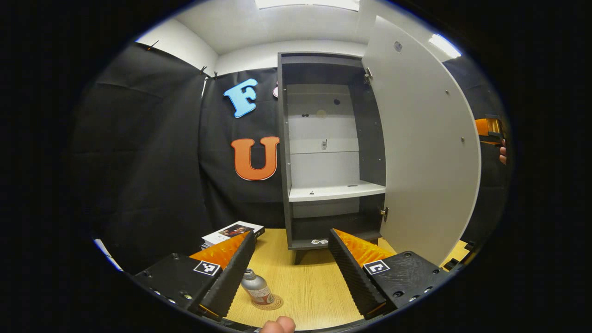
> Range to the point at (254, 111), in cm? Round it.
92 centimeters
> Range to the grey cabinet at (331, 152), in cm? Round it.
68 centimeters
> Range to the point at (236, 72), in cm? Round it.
95 centimeters
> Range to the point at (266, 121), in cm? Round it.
90 centimeters
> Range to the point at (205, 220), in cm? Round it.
78 centimeters
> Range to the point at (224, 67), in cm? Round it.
102 centimeters
